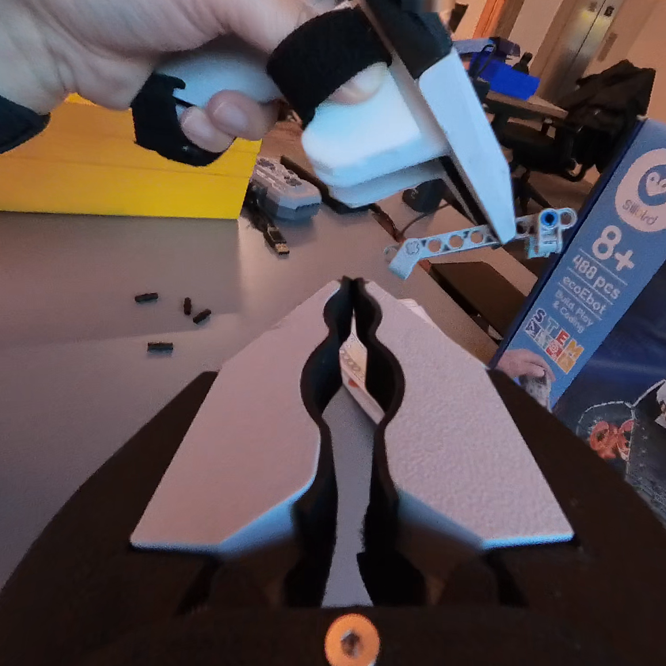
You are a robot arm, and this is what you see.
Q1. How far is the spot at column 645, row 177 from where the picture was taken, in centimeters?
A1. Roughly 25.5 cm from the viewpoint.

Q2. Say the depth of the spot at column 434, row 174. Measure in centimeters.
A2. It's roughly 18.5 cm from the lens.

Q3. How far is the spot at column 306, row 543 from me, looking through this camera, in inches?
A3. Approximately 2.9 in.

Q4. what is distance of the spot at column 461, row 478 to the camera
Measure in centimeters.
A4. About 7.3 cm from the camera.

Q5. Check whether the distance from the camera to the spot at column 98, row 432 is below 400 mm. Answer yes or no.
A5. Yes.

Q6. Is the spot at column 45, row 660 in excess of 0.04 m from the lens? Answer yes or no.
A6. Yes.

